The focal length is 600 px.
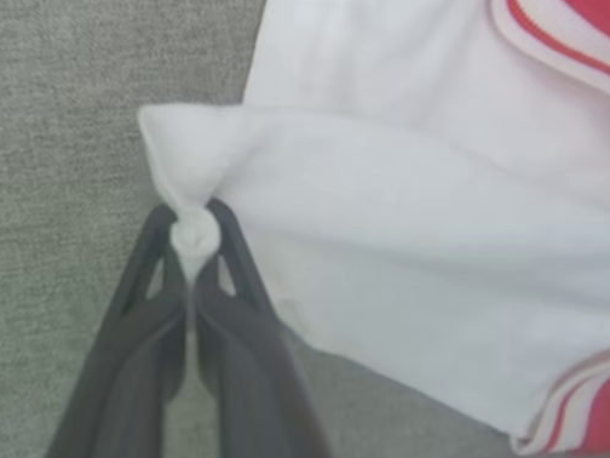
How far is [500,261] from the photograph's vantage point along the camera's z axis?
0.13 m

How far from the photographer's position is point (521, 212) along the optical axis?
0.13 m

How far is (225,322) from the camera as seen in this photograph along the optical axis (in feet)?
0.25

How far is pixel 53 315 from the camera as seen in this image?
12.4 cm

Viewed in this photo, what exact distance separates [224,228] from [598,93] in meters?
0.10

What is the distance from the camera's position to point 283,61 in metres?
0.13

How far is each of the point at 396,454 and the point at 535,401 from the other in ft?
0.12

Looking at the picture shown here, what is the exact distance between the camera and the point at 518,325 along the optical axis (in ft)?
0.47

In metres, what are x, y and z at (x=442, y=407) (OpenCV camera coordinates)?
(0.034, 0.045, 0.160)

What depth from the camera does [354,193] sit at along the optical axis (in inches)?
4.59

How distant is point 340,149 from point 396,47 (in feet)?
0.11

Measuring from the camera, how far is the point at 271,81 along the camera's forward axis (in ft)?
0.43

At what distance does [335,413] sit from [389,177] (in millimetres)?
64

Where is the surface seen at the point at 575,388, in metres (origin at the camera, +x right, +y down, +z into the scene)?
(0.063, 0.037, 0.153)

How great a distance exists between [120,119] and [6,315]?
4.9 cm

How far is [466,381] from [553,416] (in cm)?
2.5

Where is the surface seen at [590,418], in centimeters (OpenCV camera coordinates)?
(6.8, 4.5, 15.8)

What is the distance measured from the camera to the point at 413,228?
0.398 ft

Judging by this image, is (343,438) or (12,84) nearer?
(12,84)

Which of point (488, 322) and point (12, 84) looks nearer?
point (12, 84)
